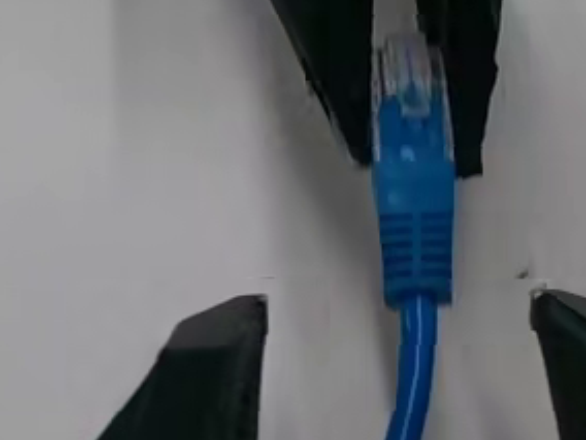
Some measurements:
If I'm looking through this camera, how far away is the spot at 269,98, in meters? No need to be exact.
It's 0.18 meters away.
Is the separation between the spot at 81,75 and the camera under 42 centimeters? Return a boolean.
true
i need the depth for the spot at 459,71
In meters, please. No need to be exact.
Estimated at 0.13 meters.
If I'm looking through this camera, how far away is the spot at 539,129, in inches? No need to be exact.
Looks like 7 inches.
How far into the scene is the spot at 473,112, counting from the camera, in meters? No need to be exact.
It's roughly 0.13 meters from the lens.
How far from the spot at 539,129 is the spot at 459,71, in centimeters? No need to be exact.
~7 centimeters
